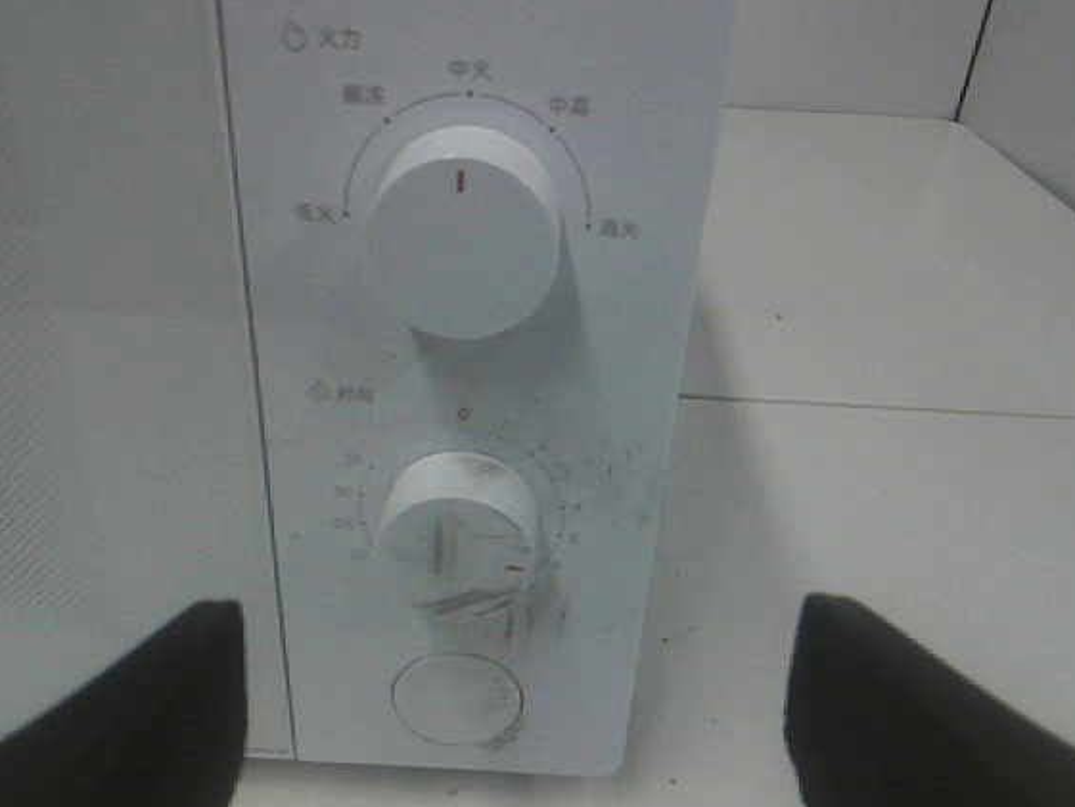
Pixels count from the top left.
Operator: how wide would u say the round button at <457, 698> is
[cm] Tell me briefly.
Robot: Maybe 3.5 cm.
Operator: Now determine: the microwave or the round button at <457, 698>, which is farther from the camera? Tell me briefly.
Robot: That's the round button.
